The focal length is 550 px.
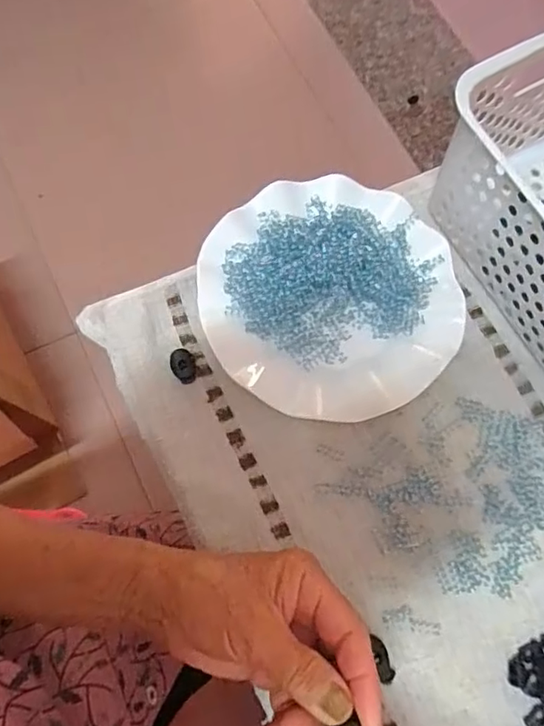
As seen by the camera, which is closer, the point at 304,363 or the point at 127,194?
the point at 304,363

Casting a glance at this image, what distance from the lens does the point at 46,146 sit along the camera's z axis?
1.479 m

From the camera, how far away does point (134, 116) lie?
1.523 meters

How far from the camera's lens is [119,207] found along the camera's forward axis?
66.84 inches

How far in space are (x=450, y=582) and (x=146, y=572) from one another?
0.195 m

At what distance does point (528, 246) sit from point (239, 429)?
0.223 m

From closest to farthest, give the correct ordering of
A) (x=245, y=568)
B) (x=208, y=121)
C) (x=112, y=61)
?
(x=245, y=568) < (x=112, y=61) < (x=208, y=121)

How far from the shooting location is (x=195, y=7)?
1209 millimetres

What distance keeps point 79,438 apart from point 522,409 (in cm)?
68.9

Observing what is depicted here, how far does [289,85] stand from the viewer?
1466 mm

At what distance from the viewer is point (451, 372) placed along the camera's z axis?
1.311 feet

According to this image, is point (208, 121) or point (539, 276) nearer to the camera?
point (539, 276)

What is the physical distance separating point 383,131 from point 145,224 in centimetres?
80.1

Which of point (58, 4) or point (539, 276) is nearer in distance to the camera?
point (539, 276)

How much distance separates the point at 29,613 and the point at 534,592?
311 mm

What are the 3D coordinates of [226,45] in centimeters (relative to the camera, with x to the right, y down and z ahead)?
(-11.0, -77.1, 133.8)

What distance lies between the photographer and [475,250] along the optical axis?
406mm

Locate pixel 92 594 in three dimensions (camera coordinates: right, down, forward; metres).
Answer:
(-0.101, 0.130, 0.309)

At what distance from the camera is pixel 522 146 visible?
456 mm

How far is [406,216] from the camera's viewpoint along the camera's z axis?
0.415 meters

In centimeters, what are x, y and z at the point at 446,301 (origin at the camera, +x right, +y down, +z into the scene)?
(12.6, -4.5, 39.8)

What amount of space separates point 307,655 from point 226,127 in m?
1.563

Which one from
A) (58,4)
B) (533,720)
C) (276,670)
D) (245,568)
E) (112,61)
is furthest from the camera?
(112,61)
